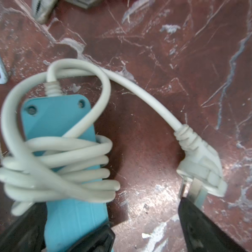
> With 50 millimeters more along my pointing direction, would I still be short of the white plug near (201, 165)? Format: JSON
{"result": false}
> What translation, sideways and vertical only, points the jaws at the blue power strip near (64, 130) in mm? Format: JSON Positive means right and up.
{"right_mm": -36, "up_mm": 37}
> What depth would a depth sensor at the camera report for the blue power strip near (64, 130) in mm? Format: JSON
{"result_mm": 105}
